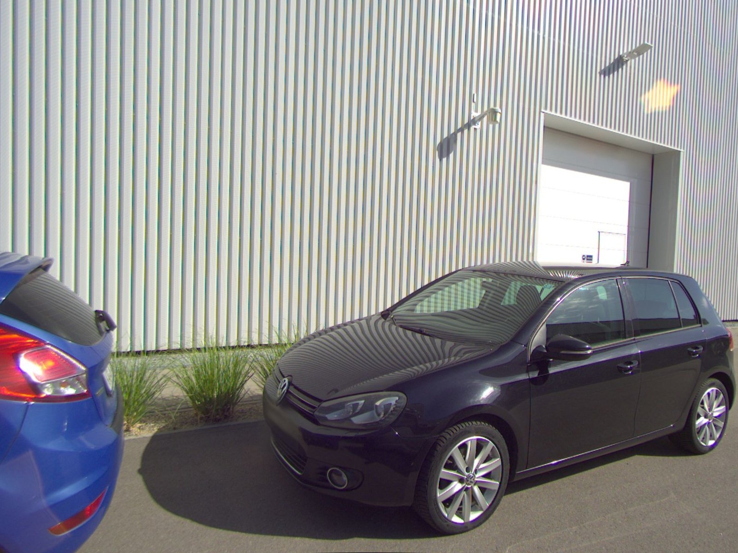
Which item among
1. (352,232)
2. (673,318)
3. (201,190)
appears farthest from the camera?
(352,232)

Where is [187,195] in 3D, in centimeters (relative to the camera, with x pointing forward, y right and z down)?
(600, -238, -103)

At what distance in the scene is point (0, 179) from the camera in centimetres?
508

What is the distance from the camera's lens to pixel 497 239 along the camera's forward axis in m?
8.71

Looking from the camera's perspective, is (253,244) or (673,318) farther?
(253,244)

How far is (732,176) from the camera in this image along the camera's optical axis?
1299cm

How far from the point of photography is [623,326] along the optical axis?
10.7ft

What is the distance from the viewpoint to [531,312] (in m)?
2.83

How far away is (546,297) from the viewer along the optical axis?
2.86 meters

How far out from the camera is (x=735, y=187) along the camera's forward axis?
13157mm

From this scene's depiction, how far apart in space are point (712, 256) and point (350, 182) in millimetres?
11399

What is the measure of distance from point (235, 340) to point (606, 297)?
15.8 feet

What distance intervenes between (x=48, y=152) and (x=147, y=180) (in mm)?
1043

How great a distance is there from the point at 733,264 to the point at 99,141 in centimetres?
1606

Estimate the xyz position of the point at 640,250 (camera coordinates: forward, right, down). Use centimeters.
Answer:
(1215, 729, -66)

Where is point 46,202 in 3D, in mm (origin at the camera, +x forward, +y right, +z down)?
(5268, -3716, -826)

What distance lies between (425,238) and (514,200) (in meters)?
2.31

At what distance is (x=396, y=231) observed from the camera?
7649 millimetres

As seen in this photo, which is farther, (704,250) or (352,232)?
(704,250)

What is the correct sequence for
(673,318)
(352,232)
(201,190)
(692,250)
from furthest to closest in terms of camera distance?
1. (692,250)
2. (352,232)
3. (201,190)
4. (673,318)

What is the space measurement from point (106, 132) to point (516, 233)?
6995mm

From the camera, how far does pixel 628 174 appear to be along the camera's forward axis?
11.7 meters

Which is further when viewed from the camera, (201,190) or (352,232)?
(352,232)
